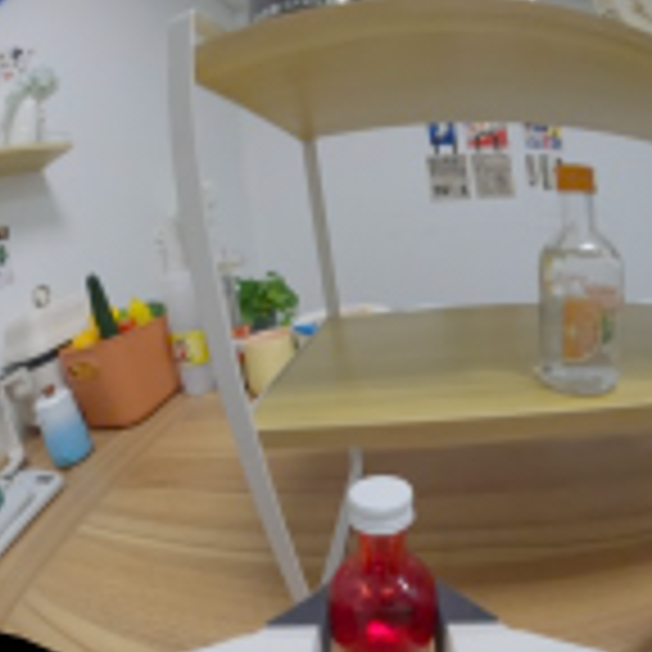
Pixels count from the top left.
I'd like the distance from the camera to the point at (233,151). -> 185.5 centimetres
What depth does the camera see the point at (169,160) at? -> 134.0 centimetres
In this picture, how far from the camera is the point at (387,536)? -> 9.1 centimetres
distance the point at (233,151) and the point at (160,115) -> 62.7 centimetres
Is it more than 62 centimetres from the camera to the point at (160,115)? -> Yes
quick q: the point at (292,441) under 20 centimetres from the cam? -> Yes
